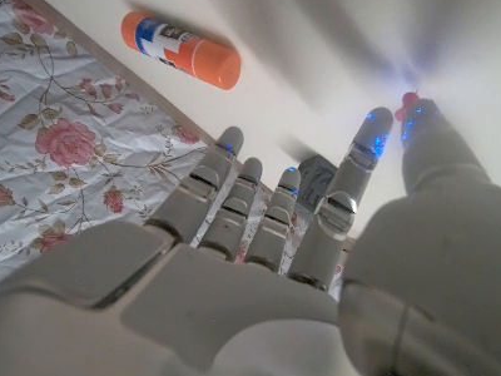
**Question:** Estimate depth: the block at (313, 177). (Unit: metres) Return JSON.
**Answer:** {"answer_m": 0.288}

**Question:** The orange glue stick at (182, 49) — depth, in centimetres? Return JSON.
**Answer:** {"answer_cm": 20.4}

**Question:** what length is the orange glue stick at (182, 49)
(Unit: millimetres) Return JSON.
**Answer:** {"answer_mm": 103}

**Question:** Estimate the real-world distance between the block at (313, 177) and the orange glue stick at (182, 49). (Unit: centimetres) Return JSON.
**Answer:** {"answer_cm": 15.7}

